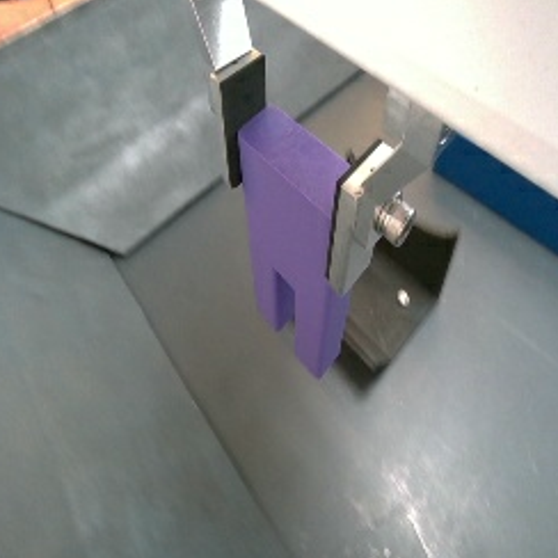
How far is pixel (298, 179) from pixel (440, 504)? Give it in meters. 0.236 m.
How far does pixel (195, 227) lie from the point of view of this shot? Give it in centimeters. 43.3 cm.
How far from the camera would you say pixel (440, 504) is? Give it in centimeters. 26.7 cm.
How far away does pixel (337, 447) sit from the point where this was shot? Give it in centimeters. 29.5 cm.
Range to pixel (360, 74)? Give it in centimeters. 54.9 cm.
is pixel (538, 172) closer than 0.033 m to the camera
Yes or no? No.
